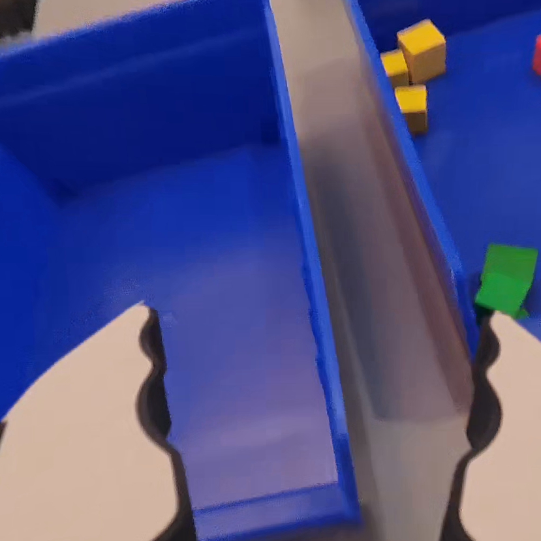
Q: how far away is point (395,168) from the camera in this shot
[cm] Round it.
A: 36
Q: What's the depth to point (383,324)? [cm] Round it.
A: 29
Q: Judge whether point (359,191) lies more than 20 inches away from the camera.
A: nope
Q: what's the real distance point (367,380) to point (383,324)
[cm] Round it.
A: 3
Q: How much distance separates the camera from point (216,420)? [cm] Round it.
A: 28
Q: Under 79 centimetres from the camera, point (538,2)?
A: yep
